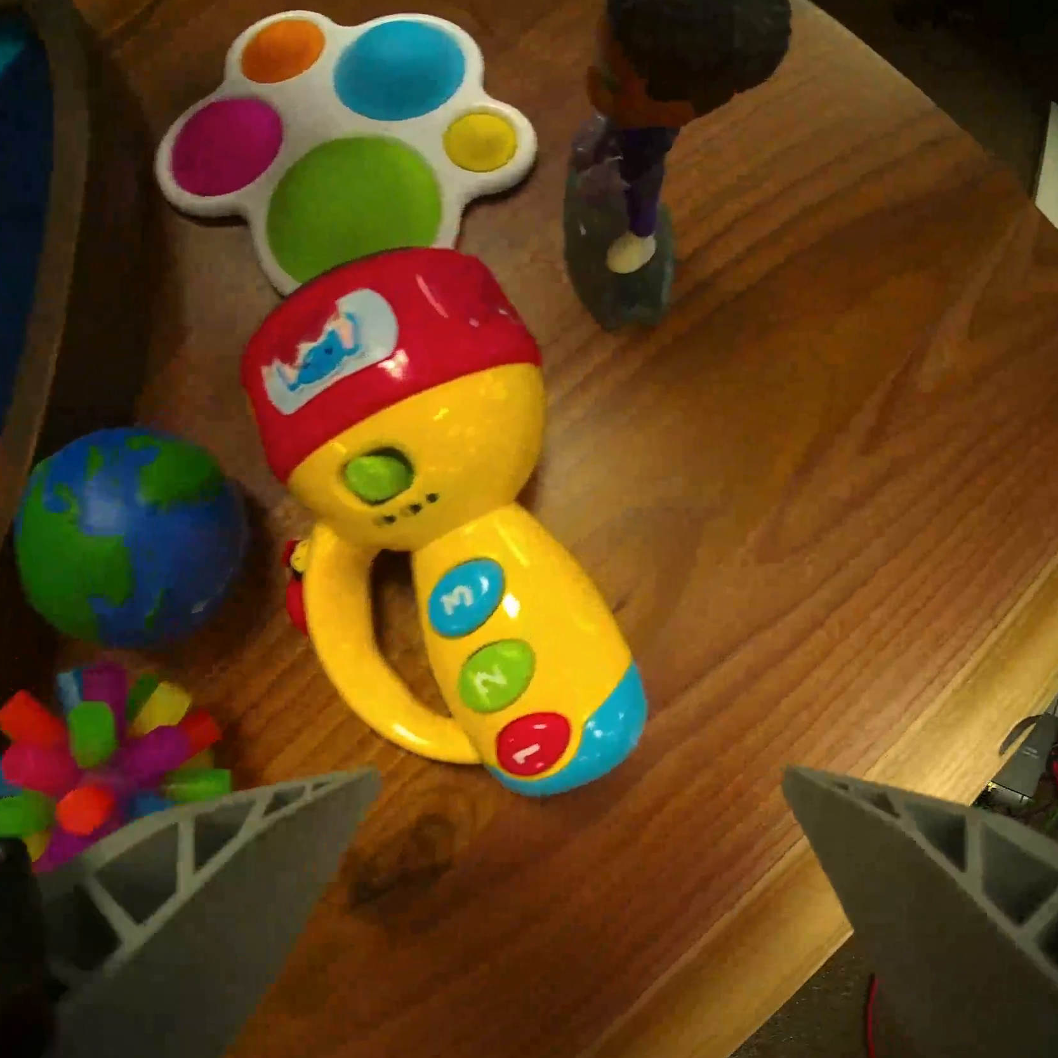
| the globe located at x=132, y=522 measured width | 5.9 cm. |
